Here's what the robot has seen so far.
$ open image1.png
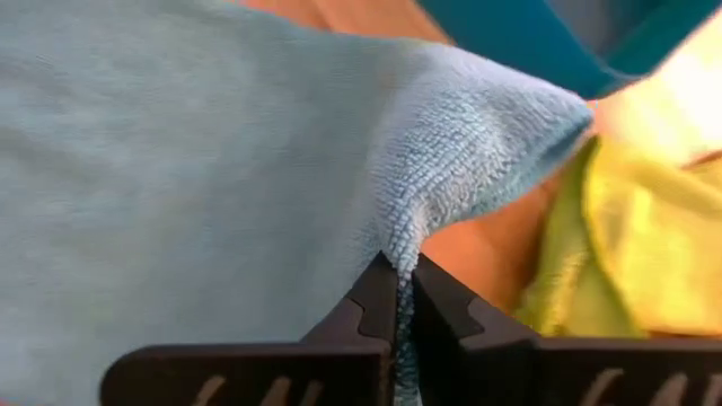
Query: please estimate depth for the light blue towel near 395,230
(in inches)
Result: Roughly 3.7 inches from the viewpoint.
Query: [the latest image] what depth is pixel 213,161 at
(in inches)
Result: It's roughly 6.8 inches from the lens.
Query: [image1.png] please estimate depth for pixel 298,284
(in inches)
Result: It's 6.6 inches away.
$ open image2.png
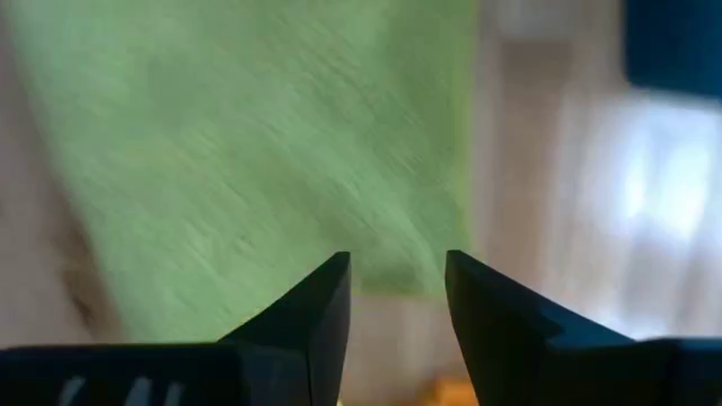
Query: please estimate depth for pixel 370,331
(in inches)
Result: Depth: 7.3 inches.
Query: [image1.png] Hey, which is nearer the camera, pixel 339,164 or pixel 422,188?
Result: Pretty sure it's pixel 422,188.
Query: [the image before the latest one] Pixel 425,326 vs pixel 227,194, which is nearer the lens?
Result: Pixel 425,326, I think.
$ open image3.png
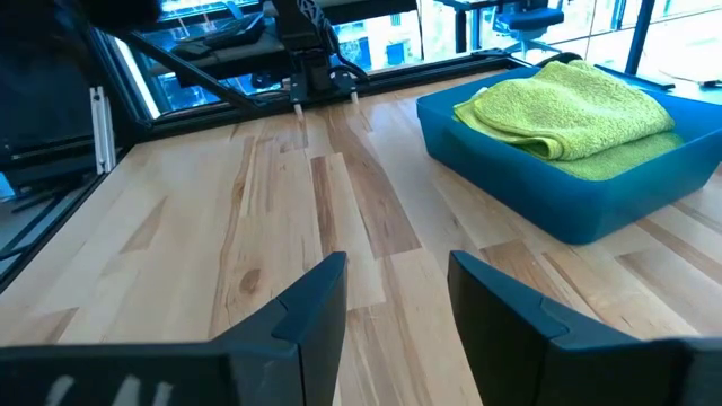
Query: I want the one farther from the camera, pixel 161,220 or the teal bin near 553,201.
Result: Pixel 161,220 sits farther back.
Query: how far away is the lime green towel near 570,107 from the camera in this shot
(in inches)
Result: It's about 13.7 inches away.
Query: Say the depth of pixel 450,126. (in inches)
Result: Close to 15.1 inches.
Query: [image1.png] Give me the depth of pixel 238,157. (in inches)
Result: I'd estimate 6.9 inches.
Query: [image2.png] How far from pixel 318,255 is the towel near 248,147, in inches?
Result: 2.2 inches
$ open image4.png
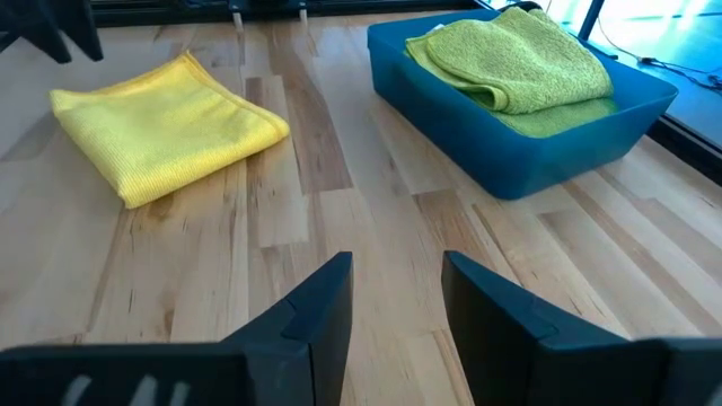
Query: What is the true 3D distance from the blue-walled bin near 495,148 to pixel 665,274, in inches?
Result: I'd say 5.7 inches.
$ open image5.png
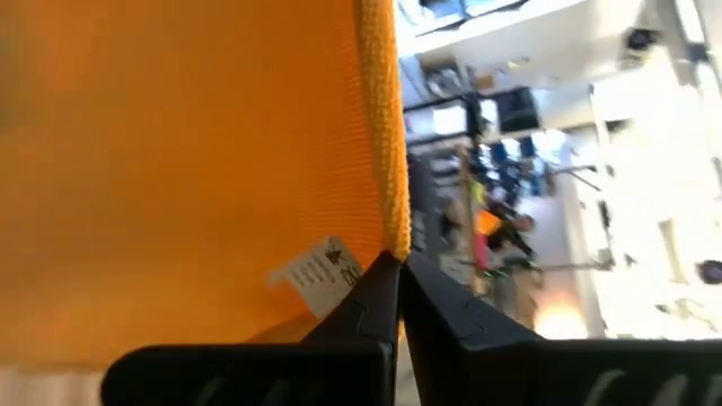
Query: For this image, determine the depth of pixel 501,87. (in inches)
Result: I'd estimate 164.0 inches.
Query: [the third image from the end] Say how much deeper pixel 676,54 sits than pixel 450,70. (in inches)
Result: That's about 92.4 inches.
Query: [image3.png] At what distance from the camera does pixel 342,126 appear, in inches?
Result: Roughly 23.0 inches.
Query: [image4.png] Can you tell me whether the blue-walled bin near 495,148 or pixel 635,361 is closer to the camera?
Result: The closer one is pixel 635,361.
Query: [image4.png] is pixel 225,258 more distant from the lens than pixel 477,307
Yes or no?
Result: Yes
